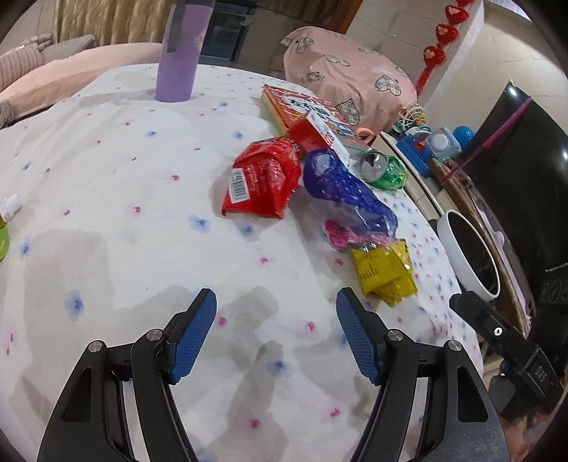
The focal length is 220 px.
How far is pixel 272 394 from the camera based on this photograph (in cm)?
11.1

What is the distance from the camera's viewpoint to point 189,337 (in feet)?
0.257

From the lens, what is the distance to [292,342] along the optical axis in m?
0.139

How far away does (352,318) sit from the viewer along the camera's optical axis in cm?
9.4

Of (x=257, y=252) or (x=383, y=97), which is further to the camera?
(x=383, y=97)

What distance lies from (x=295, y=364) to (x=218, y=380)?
0.171 feet

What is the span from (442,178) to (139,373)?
1270 mm

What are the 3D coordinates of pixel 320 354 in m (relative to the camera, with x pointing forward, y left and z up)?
(0.140, -0.027, -0.087)

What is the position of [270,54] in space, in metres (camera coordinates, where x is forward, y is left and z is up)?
(2.541, 0.167, 2.619)

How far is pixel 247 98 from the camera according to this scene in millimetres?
360

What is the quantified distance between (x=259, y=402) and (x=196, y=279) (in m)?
0.092

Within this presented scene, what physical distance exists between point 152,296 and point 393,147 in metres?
1.477

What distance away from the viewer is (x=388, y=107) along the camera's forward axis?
1.248m

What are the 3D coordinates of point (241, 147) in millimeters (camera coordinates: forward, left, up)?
(252, 51, 100)

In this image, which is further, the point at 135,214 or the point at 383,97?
the point at 383,97

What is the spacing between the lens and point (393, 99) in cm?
120.1

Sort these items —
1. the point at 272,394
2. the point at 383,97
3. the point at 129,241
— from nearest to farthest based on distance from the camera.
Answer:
1. the point at 272,394
2. the point at 129,241
3. the point at 383,97

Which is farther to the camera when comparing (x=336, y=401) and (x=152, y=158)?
(x=152, y=158)

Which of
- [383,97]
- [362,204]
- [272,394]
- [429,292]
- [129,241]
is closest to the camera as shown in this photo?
[272,394]

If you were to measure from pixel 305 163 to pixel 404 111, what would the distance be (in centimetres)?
147.9

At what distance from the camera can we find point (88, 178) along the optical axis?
145 mm

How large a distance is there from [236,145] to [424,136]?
4.665 ft

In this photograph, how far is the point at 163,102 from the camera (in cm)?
26.6
